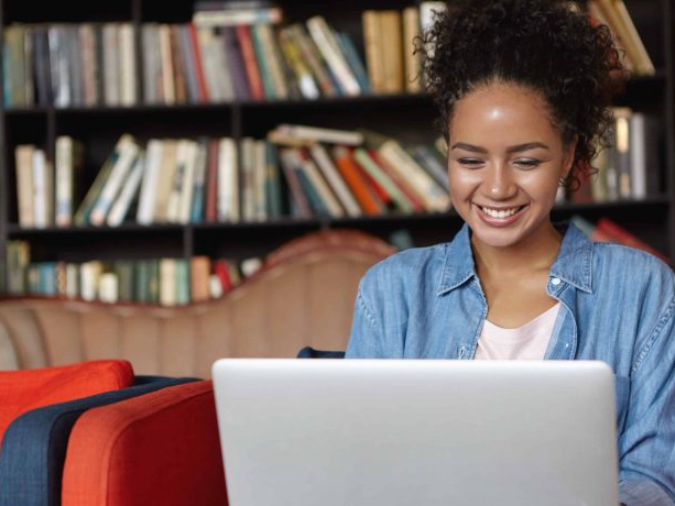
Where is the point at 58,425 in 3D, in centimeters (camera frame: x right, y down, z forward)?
(-34, 21, 124)

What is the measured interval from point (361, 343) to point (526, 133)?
394 millimetres

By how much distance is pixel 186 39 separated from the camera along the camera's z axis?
3.28 m

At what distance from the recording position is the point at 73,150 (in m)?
3.34

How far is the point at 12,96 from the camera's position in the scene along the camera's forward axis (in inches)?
132

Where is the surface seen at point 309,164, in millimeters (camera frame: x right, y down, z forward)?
(-87, -280, 3230)

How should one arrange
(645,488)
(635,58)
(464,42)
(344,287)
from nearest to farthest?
(645,488)
(464,42)
(344,287)
(635,58)

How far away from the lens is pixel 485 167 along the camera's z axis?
4.64 ft

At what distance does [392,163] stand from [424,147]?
0.12m

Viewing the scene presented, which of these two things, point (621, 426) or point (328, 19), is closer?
point (621, 426)

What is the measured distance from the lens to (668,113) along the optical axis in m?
3.07

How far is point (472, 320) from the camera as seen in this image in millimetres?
1472

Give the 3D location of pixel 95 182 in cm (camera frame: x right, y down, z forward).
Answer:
(-80, -24, 341)

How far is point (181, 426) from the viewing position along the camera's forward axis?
4.47 ft

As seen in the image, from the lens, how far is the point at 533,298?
1.48 metres

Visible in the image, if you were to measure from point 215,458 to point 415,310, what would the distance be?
36 centimetres

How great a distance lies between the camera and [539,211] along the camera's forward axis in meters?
1.42

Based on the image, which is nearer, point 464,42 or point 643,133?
point 464,42

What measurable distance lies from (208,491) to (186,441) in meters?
0.11

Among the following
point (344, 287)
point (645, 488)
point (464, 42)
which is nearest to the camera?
point (645, 488)

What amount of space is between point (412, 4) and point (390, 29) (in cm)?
27

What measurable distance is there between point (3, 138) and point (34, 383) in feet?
5.98

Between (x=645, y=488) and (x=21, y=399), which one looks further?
(x=21, y=399)
